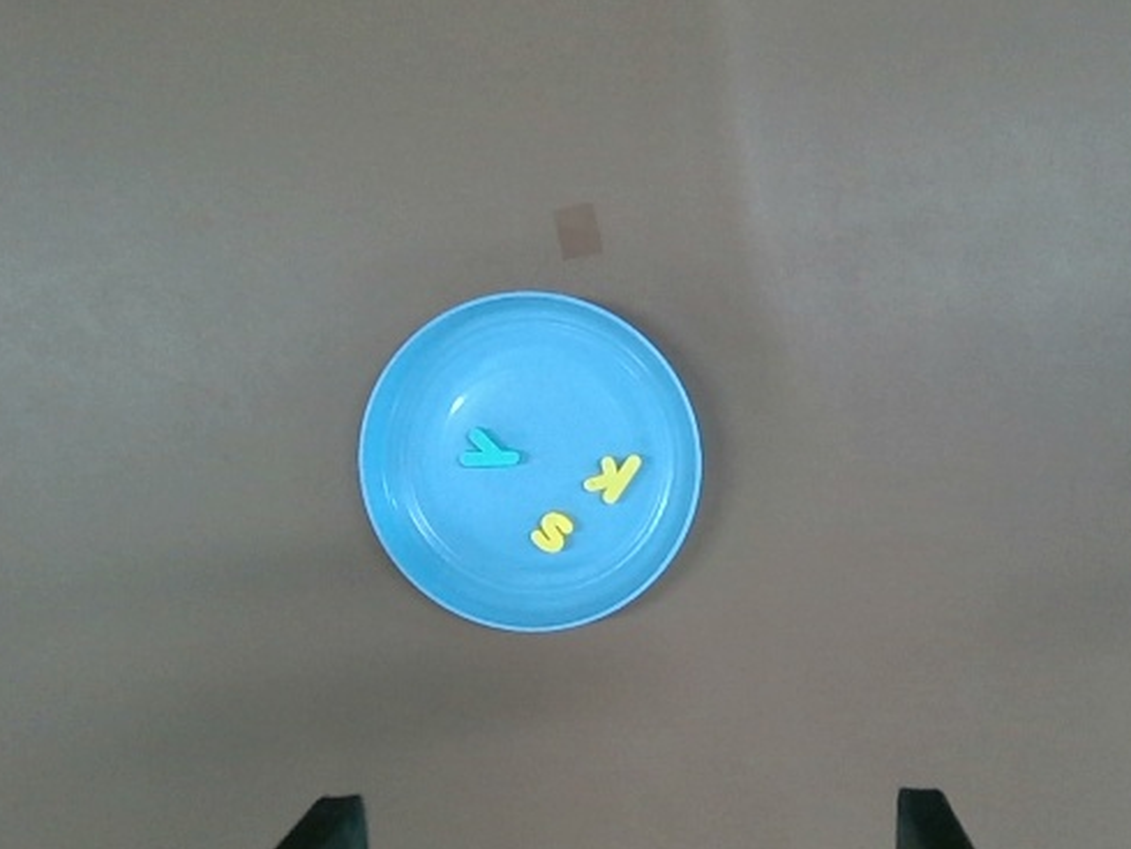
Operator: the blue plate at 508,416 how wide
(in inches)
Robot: 7.8 inches, roughly.
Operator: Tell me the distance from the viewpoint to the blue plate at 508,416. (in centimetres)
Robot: Depth: 53.3 centimetres.
